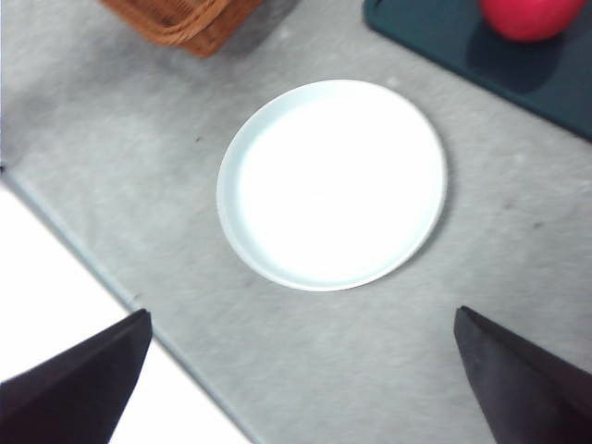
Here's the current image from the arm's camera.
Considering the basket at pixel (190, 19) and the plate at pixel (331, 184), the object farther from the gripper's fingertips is the basket.
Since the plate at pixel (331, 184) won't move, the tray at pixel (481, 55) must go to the left in the image to meet it.
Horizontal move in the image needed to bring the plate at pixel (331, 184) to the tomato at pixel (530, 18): right.
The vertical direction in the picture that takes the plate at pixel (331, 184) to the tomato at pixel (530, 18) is up.
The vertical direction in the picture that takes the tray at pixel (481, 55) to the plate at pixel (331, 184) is down.
